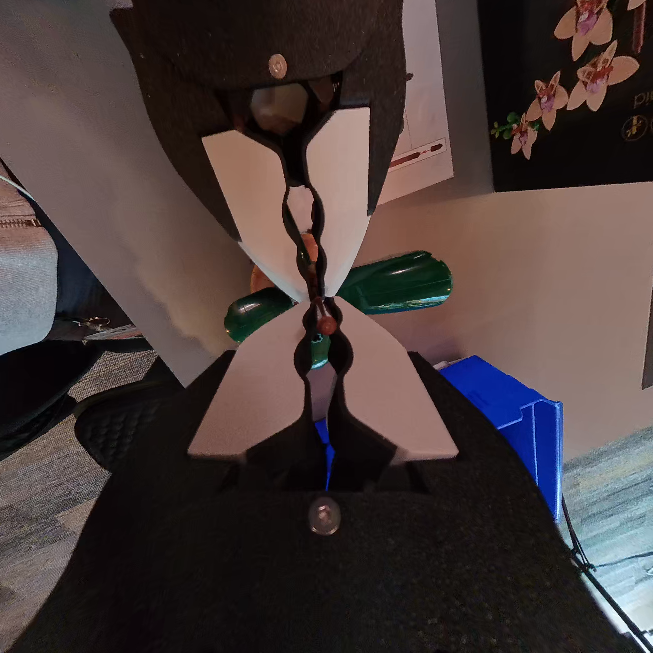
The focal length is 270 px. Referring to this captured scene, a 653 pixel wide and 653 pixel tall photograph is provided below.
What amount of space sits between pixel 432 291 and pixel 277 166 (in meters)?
0.090

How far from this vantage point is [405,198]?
0.260 meters

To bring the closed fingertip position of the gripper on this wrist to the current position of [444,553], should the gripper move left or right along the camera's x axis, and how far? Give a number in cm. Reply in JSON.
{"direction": "right", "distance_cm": 2.1}

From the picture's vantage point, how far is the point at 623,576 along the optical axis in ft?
7.652

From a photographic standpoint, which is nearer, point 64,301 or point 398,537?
point 398,537

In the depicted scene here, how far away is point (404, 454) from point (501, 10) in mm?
306

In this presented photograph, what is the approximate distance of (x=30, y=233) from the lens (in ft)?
0.787

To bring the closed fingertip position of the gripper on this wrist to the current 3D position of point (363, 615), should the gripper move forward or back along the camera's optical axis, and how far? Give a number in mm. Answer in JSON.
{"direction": "back", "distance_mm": 104}

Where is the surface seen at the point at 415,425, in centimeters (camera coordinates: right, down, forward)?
(2.3, 2.5, 7.0)

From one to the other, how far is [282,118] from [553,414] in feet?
0.999

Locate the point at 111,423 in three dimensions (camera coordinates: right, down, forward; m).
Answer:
(-0.277, 0.125, 0.354)

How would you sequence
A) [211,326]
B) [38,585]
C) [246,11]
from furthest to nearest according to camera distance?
1. [38,585]
2. [211,326]
3. [246,11]

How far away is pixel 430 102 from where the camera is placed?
0.233 metres

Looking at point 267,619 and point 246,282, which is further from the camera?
point 246,282

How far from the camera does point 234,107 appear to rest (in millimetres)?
97

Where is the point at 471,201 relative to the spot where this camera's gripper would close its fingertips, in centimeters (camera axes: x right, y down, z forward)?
(14.4, -11.3, 12.7)

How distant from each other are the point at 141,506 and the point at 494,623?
62mm

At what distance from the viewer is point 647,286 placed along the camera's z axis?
0.343 meters

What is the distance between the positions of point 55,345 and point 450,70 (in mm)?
650

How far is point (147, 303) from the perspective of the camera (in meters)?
0.263

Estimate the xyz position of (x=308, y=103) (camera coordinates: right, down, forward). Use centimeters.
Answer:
(-0.7, -9.3, 11.4)

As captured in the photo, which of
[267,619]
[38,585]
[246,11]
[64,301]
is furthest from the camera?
[38,585]

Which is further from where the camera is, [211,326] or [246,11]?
[211,326]

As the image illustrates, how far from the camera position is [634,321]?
1.187ft

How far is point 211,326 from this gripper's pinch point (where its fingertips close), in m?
0.181

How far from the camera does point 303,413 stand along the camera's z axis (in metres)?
0.072

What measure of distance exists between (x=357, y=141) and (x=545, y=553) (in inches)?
5.17
